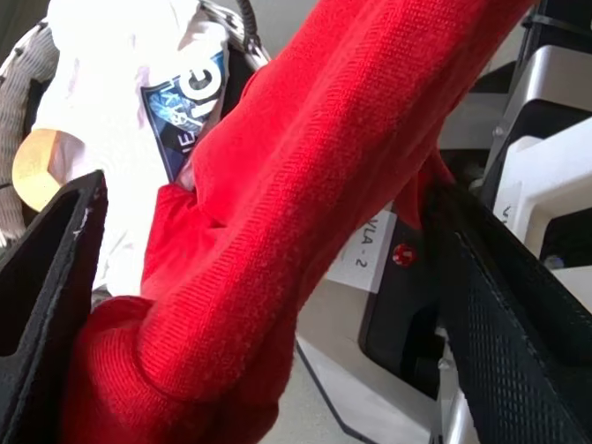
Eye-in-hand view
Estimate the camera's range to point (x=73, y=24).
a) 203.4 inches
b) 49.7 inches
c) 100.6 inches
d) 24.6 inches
d

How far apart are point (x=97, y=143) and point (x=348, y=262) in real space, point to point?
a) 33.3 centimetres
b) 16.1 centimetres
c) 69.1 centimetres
a

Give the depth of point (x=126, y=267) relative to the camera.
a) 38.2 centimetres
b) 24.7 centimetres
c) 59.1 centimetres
c

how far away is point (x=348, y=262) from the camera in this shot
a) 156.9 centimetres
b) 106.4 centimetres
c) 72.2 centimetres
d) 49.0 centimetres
c

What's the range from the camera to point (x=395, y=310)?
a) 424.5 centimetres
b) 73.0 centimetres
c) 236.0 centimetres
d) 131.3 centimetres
b

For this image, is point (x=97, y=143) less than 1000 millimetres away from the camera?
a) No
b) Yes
b

